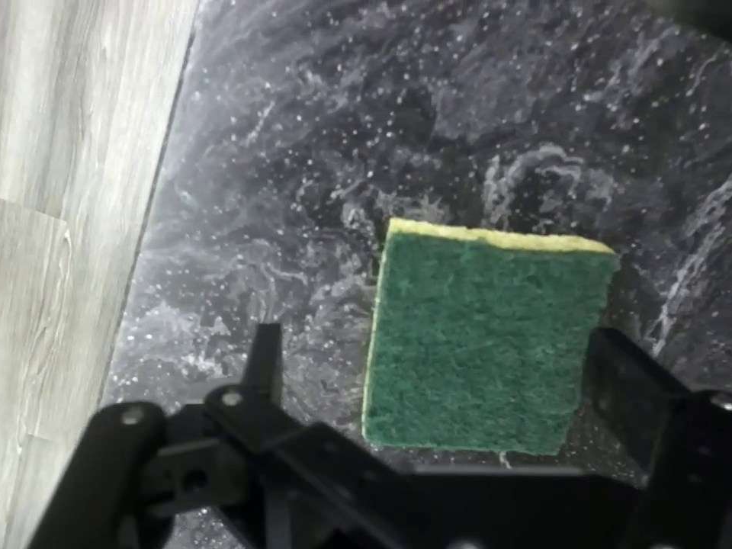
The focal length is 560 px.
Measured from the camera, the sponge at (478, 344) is 18.6 cm away.
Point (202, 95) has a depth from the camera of 16.7 cm.
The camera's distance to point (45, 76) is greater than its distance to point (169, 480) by 92.7 cm.
